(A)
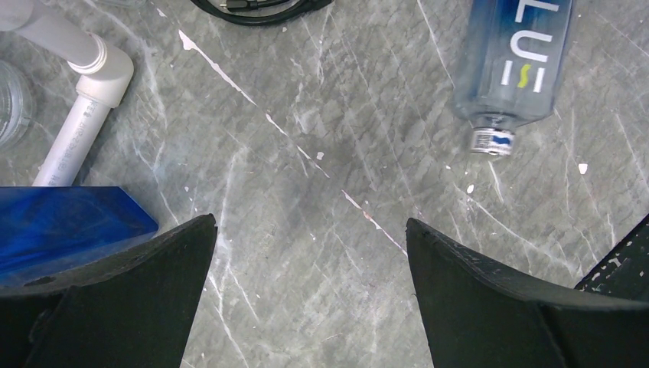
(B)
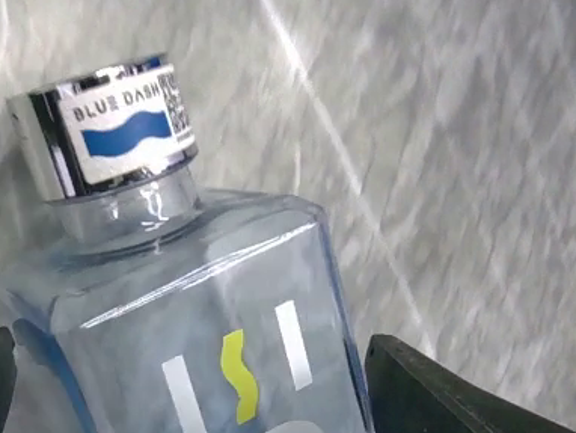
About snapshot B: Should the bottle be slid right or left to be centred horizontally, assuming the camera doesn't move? Right.
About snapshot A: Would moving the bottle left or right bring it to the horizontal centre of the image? Right.
